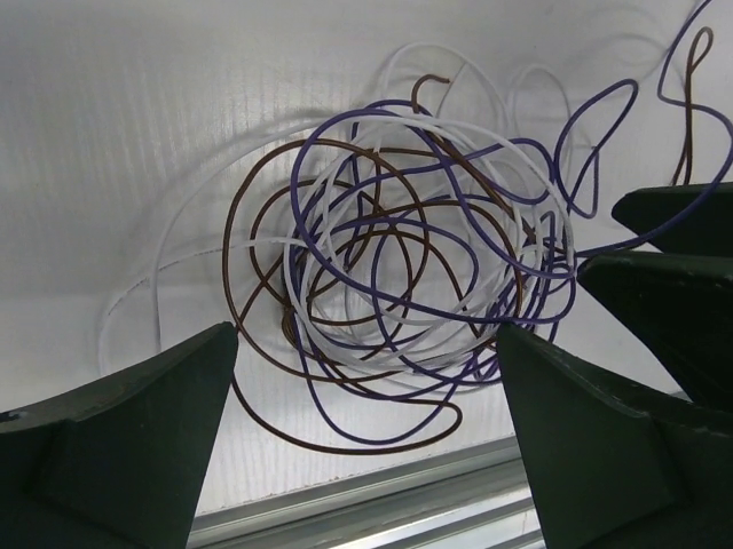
<question>i need the depth for the spot at x=339, y=199
Reply in plain English.</question>
<answer>The camera is separated from the spot at x=339, y=199 by 167 millimetres.</answer>
<question>Depth check: is the spot at x=109, y=532 in front of the spot at x=686, y=372 from the camera's point of view? (Y/N)</question>
<answer>Y</answer>
<question>The spot at x=691, y=240 and the spot at x=377, y=327: which one is nearer to the camera? Reply in plain English.</question>
<answer>Of the spot at x=377, y=327 and the spot at x=691, y=240, the one nearer the lens is the spot at x=691, y=240.</answer>
<question>What depth does the camera see the spot at x=293, y=483 at? Reply in plain English.</question>
<answer>The depth at the spot at x=293, y=483 is 206 millimetres.</answer>
<question>Give the depth of the spot at x=638, y=169 relative to the camera. Reply in plain English.</question>
<answer>The estimated depth of the spot at x=638, y=169 from the camera is 221 millimetres.</answer>
